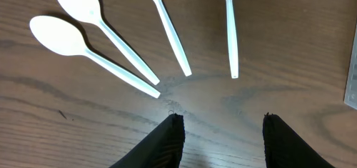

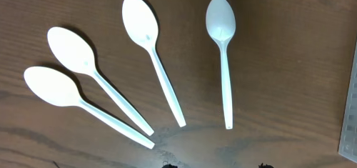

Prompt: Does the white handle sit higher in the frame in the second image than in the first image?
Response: no

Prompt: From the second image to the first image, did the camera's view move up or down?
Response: down

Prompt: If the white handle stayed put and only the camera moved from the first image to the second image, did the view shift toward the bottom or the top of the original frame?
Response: the top

